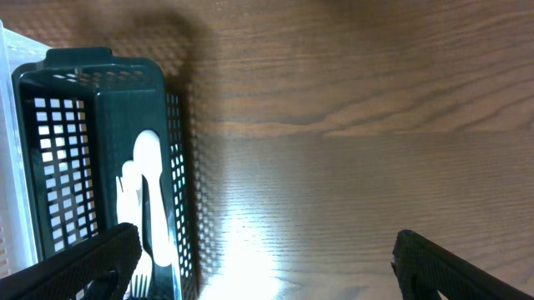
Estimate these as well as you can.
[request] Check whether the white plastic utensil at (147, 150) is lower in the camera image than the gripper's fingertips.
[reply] no
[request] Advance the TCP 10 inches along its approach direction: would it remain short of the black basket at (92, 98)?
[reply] no
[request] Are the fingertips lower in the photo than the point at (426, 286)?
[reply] no
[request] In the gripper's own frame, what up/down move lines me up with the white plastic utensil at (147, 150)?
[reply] 2.2 inches down
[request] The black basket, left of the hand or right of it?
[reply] left
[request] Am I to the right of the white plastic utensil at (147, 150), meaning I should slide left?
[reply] yes
